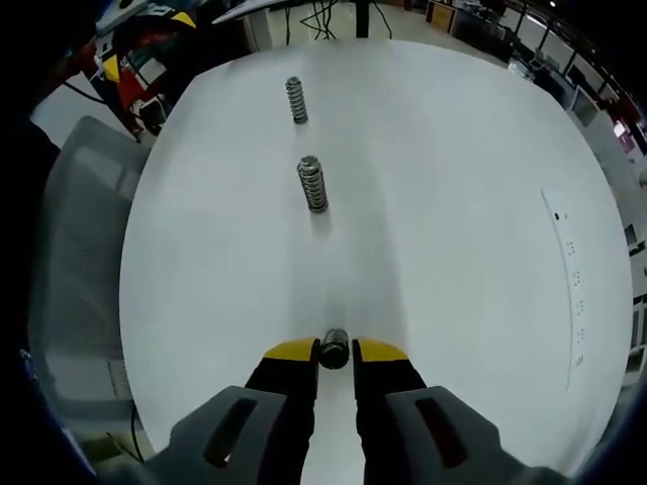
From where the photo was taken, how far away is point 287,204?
18.1cm

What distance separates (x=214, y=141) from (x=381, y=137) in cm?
20.0

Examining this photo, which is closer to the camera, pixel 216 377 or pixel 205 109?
pixel 216 377

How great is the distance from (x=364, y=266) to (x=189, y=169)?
23.0cm

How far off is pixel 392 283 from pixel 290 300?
0.08 metres

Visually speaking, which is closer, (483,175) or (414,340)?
(414,340)

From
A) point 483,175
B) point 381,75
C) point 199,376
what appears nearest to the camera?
point 199,376

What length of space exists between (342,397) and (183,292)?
16.5 cm

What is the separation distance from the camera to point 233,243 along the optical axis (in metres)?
0.17

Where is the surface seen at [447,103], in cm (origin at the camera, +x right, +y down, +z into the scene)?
(16.4, -20.4, 22.1)

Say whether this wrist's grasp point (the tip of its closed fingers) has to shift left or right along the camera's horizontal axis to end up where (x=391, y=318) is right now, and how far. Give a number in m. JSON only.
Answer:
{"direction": "right", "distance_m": 0.040}

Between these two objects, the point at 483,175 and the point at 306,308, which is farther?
the point at 483,175

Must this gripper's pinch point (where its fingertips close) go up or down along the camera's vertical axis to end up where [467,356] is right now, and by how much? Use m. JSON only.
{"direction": "down", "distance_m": 0.029}

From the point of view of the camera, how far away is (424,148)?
194 millimetres

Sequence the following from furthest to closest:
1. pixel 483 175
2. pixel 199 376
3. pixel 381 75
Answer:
pixel 381 75, pixel 483 175, pixel 199 376

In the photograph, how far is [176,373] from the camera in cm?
13.8

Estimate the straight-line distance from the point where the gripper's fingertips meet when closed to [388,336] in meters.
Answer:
0.04

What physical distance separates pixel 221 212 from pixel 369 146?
15.9cm

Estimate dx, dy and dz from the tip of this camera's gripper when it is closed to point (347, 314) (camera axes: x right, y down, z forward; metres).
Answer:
(0.007, -0.012, 0.026)

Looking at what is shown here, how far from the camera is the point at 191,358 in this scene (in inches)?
5.64

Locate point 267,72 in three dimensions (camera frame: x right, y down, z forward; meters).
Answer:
(-0.111, -0.302, 0.266)

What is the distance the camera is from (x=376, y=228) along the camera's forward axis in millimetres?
170

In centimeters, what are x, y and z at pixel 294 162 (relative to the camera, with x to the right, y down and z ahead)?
(-3.6, -8.2, 19.5)

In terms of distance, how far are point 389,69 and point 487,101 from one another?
18.1 cm

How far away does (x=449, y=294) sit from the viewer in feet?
0.49

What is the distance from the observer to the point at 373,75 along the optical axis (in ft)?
0.80

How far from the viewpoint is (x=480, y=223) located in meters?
0.17
